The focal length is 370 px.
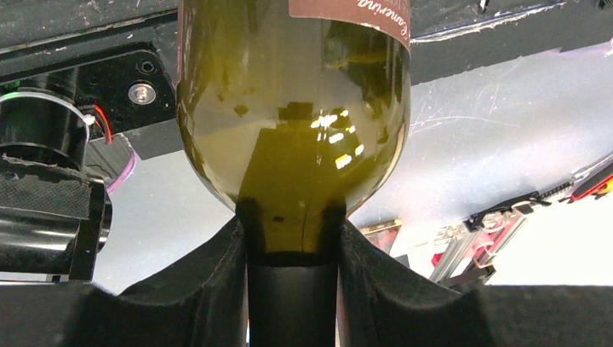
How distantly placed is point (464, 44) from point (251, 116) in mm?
324

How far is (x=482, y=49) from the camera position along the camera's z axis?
1.192ft

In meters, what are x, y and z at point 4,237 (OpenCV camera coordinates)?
(-0.148, 0.031, 0.174)

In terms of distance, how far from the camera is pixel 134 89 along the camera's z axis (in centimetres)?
28.8

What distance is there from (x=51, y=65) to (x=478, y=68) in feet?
1.26

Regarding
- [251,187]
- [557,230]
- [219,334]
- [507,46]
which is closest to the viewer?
[219,334]

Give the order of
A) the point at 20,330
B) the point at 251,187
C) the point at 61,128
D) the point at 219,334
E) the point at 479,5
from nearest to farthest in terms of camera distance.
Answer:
the point at 20,330, the point at 219,334, the point at 251,187, the point at 61,128, the point at 479,5

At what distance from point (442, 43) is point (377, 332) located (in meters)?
0.33

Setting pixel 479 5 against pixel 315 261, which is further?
pixel 479 5

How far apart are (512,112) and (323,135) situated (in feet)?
1.50

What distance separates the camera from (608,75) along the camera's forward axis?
46.6cm

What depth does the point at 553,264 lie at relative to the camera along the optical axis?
994 mm

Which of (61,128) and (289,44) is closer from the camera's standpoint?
(289,44)

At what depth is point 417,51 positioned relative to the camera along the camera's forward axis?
0.34 metres

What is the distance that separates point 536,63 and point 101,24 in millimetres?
425

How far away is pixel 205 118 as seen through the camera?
0.328ft

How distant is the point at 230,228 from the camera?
117mm

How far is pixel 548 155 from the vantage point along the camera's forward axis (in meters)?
0.60

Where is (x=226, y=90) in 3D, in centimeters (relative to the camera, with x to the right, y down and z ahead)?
(-2.1, -2.1, 9.5)

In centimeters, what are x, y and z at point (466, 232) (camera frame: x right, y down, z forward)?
(31.8, 11.7, 73.7)

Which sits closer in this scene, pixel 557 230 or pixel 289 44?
pixel 289 44

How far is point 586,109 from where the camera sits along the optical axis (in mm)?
518

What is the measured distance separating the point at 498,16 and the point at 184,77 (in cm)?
33.7
